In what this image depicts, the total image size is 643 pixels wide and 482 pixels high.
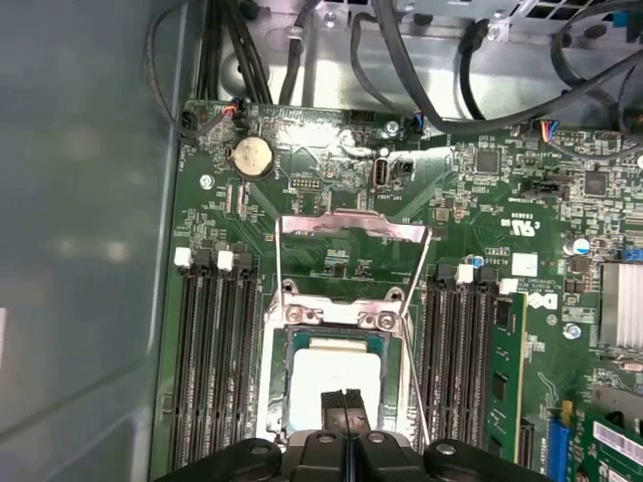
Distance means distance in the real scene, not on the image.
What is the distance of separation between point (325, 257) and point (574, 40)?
193 mm

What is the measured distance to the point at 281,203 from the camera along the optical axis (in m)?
0.208

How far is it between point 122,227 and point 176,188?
5.2 cm

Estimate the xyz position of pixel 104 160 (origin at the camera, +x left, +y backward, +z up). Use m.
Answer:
(0.078, -0.144, 0.031)

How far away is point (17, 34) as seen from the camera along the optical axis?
0.321 feet

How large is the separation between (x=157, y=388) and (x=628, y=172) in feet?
0.887

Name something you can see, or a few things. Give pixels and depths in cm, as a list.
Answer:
- cpu [318,371]: 19.5 cm
- green motherboard [332,161]: 20.9 cm

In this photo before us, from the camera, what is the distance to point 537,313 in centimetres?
20.5

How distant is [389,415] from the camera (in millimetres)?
200

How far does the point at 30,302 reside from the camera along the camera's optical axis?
0.367 ft

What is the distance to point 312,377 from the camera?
19.5cm

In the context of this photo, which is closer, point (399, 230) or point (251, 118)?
point (399, 230)

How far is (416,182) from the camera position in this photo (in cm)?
20.8

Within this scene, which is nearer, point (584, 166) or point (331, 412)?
point (331, 412)

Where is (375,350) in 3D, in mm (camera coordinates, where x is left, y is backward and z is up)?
(-28, -199, -53)

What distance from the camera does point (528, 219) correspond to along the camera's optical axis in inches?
8.18

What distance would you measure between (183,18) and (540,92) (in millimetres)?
198

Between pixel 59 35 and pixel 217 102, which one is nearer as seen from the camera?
pixel 59 35
